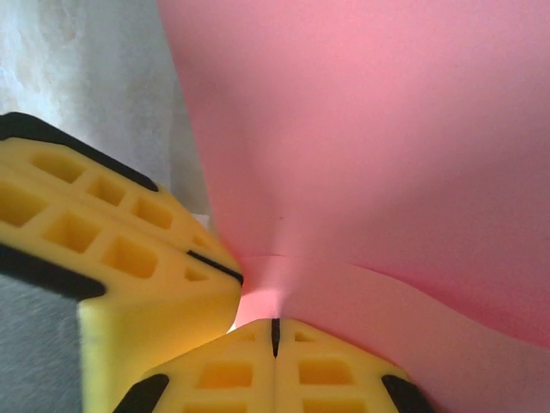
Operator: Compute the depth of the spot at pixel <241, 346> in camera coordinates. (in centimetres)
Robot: It's roughly 7.5 centimetres from the lens.
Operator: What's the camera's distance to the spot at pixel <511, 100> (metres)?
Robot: I'd estimate 0.049 metres.
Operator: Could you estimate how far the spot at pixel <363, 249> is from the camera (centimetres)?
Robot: Maybe 7.2 centimetres.
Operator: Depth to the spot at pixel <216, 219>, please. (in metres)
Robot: 0.102 metres from the camera.
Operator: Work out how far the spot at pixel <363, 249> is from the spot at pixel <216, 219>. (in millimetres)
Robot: Roughly 48 millimetres in a straight line.
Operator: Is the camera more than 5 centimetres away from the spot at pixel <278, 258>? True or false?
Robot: True.
